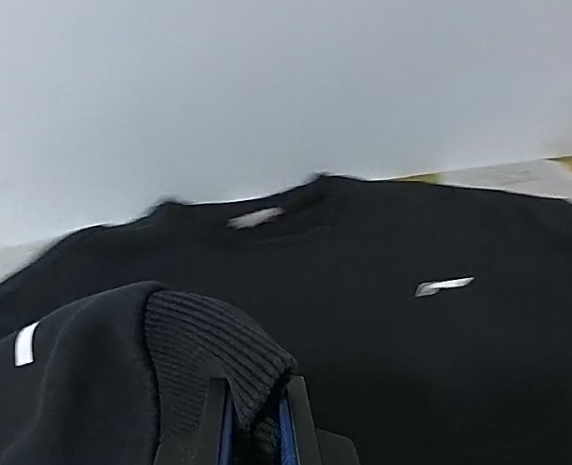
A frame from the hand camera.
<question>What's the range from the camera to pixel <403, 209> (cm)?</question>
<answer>47.8</answer>
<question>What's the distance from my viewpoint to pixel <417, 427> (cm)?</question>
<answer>29.3</answer>
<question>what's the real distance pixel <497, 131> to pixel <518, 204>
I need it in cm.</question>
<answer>14.7</answer>
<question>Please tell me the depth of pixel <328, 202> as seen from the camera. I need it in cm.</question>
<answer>49.0</answer>
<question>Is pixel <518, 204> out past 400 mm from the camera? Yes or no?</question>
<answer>Yes</answer>
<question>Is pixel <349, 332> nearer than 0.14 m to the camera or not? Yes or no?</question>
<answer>No</answer>
